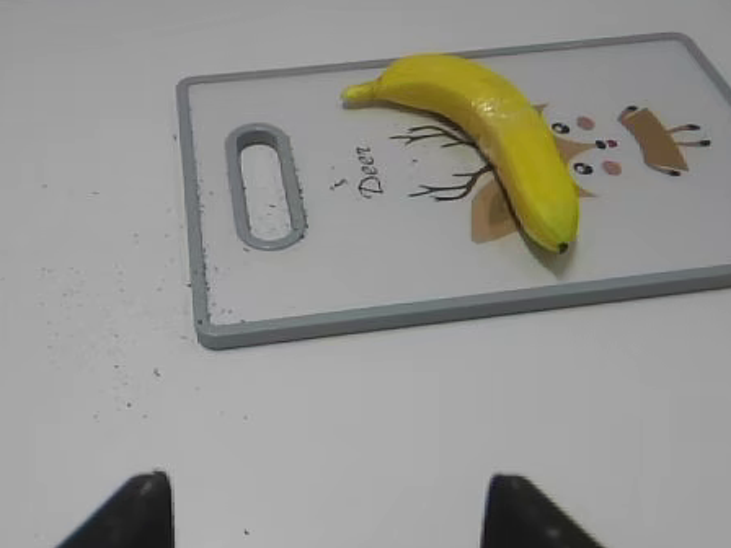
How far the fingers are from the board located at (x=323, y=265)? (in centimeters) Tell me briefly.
32.1 centimeters away.

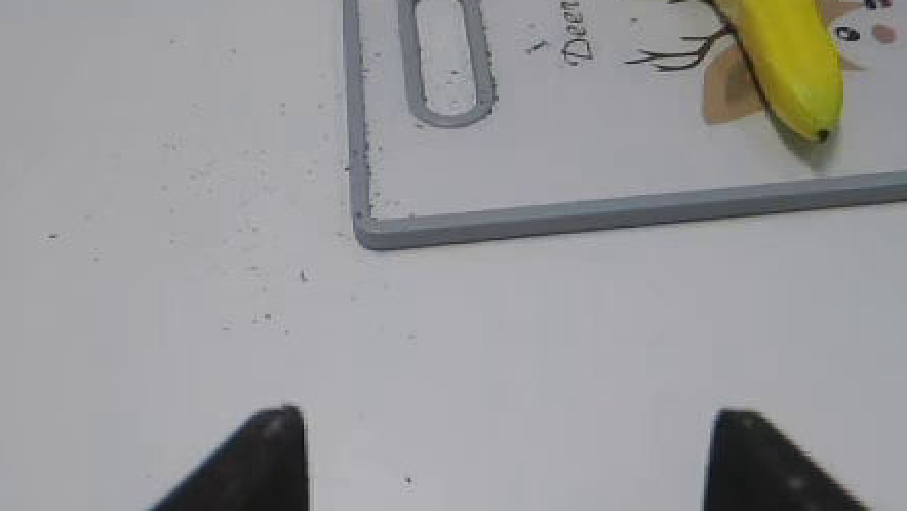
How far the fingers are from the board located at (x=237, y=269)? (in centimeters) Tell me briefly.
30.3 centimeters away.

